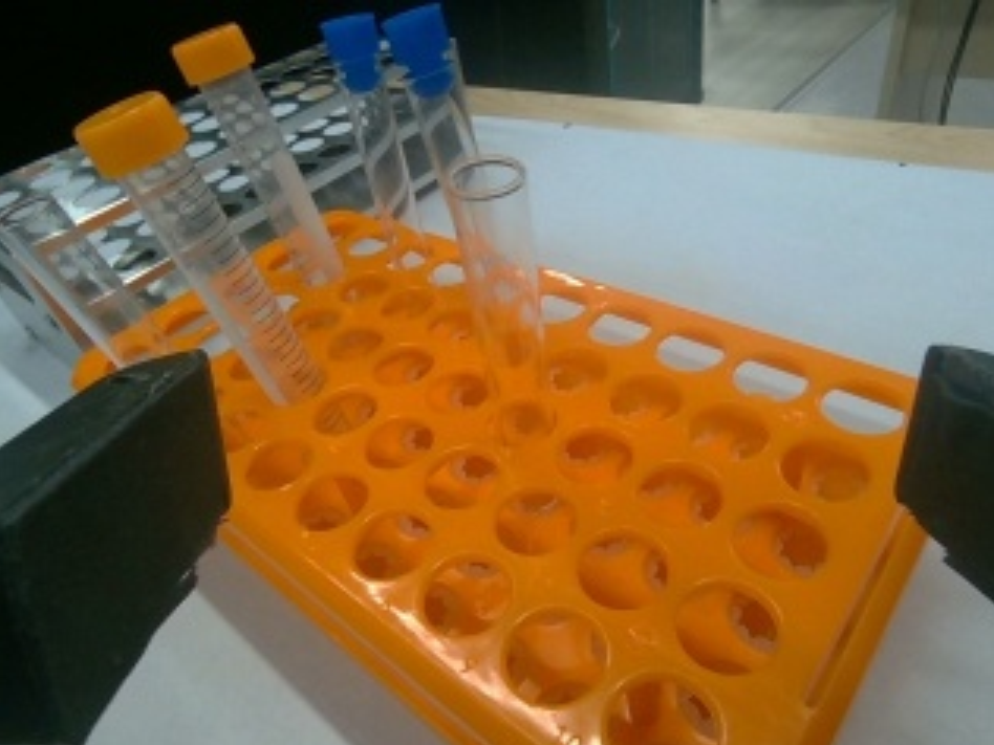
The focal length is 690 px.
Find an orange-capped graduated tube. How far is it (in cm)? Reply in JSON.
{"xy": [130, 136], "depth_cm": 14.3}
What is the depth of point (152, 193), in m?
0.152
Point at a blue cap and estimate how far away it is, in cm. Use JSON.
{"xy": [407, 36], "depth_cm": 17.5}
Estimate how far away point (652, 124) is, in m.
0.481
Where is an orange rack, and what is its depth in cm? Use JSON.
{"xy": [611, 586], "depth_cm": 13.9}
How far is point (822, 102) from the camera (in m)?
2.098
